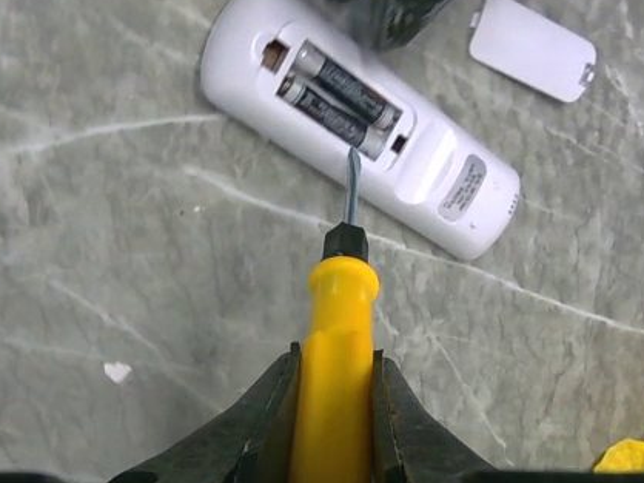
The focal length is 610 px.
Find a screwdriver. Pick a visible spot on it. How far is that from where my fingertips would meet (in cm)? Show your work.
Where the fingertips would meet: at (334, 371), depth: about 14.9 cm
Screwdriver: at (330, 480), depth: about 11.3 cm
Forward = object depth - fingertip depth = 11.3 - 14.9 = -3.6 cm
Right of the fingertips: about 0.0 cm
Down from the fingertips: about 1.6 cm
Straight-line distance = sqrt(forward^2 + right^2 + down^2) = sqrt((-3.6)^2 + 0.0^2 + 1.6^2) = 3.9 cm
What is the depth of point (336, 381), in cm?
13.0
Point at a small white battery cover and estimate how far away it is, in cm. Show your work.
Location: (515, 40)
Opposite edges: (517, 78), (547, 19)
Span in pixels = sqrt((547 - 517)^2 + (78 - 19)^2) = 66 px
Physical span: about 2.8 cm
Distance = focal length * physical span / span in pixels = 610 * 2.8 / 66 = 25.9 cm
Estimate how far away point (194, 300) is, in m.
0.235
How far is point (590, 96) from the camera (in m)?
0.285
